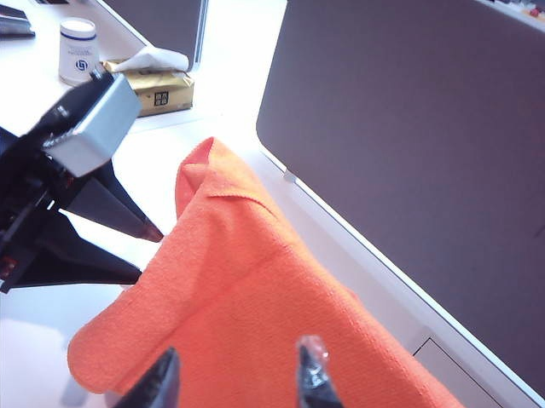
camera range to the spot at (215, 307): 274 millimeters.
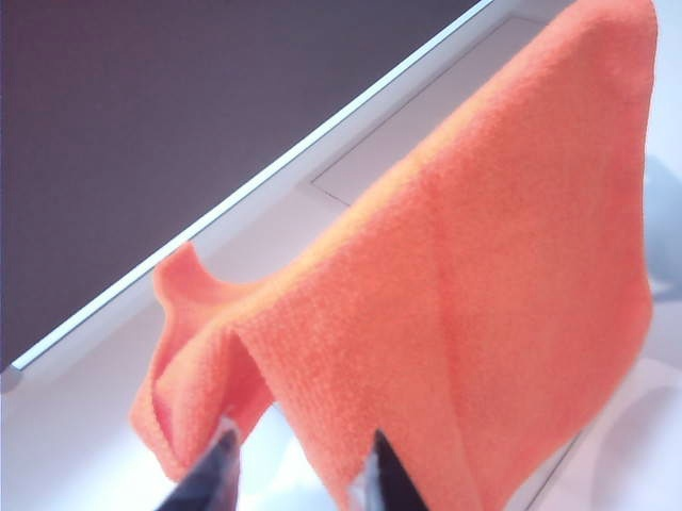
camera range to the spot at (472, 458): 222 millimeters.
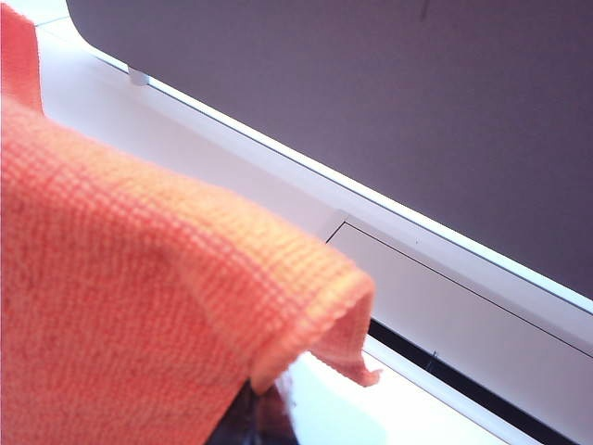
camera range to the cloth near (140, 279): 102 millimeters.
